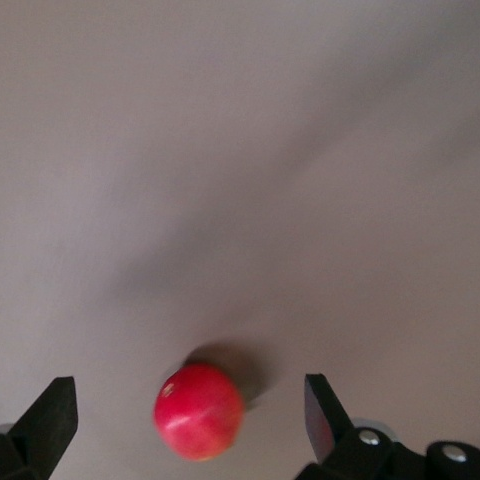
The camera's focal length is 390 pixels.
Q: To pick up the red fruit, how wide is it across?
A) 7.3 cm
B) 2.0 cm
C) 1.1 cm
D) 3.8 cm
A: A
